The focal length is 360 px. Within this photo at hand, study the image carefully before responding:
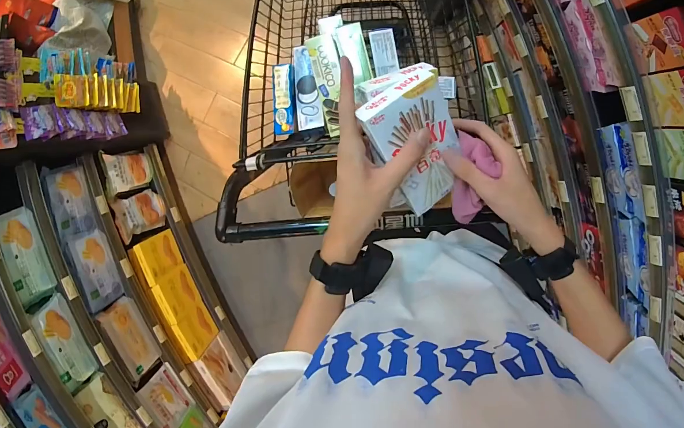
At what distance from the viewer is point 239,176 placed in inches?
22.95

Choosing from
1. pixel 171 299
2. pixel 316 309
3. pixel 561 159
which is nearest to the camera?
pixel 316 309

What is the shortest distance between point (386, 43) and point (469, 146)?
15.64 inches

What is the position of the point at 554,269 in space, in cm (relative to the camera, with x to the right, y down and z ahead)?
(24.5, 6.3, 35.5)

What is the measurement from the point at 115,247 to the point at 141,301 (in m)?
0.217

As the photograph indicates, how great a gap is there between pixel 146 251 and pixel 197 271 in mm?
303

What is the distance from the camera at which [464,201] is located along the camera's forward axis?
0.405 meters

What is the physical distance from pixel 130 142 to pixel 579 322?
1.551 m

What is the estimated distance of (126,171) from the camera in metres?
1.224

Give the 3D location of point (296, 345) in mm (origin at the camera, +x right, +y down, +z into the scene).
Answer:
(-54, 145, 378)

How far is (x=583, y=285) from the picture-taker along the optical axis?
0.341 metres

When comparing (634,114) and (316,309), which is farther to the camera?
(634,114)

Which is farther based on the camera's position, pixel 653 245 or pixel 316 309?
pixel 653 245

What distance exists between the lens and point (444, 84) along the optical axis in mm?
711

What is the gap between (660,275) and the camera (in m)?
0.495

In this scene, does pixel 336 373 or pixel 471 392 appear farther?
pixel 336 373

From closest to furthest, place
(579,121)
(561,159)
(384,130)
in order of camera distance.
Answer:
(384,130), (579,121), (561,159)

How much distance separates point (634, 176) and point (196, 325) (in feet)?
5.086

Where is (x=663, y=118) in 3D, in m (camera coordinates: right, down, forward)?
(0.541, -0.182, 0.406)

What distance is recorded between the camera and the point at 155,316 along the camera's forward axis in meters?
1.161

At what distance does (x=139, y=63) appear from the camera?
1.381 metres

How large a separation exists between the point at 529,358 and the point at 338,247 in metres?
0.215

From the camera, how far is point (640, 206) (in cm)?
53.4
